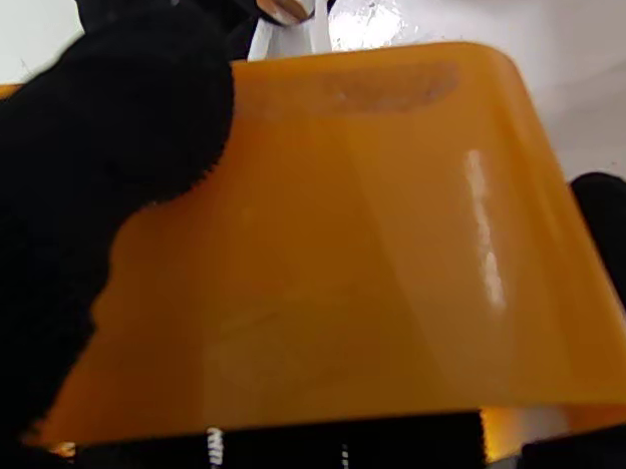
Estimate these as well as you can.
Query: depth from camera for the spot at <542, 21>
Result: It's roughly 23.0 cm from the lens.
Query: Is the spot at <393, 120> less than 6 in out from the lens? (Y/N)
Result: Y
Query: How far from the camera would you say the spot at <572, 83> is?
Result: Estimated at 23.5 cm.
